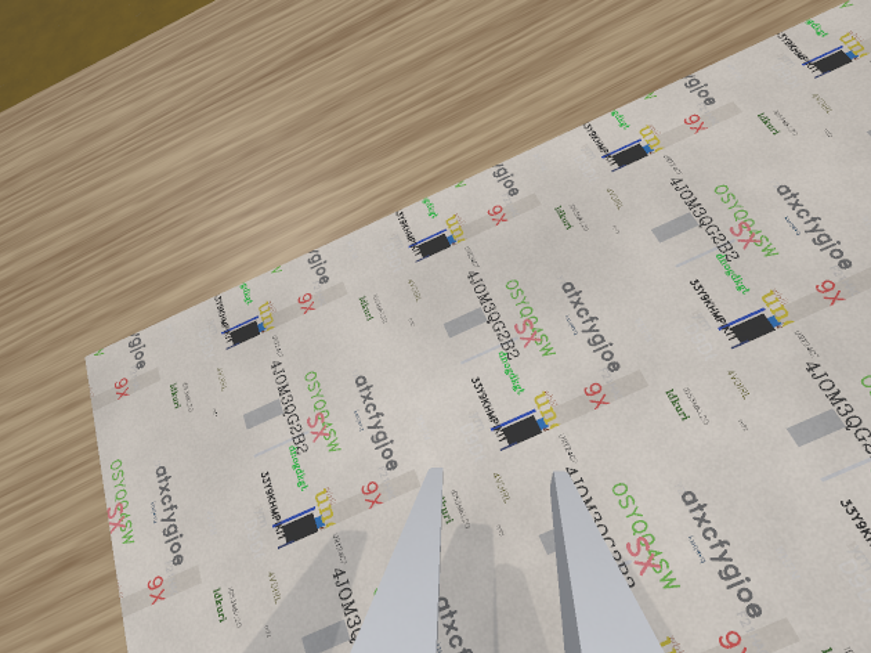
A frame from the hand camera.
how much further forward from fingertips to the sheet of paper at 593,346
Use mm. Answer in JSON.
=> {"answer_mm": 40}
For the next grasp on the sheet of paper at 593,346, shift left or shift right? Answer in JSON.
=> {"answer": "right"}
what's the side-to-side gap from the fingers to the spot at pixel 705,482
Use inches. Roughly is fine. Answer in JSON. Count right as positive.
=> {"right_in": 2}
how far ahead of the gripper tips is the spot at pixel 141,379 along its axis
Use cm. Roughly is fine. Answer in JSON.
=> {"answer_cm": 5}
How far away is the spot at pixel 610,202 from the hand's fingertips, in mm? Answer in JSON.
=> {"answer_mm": 87}
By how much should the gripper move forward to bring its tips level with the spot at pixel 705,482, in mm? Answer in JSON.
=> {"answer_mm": 7}
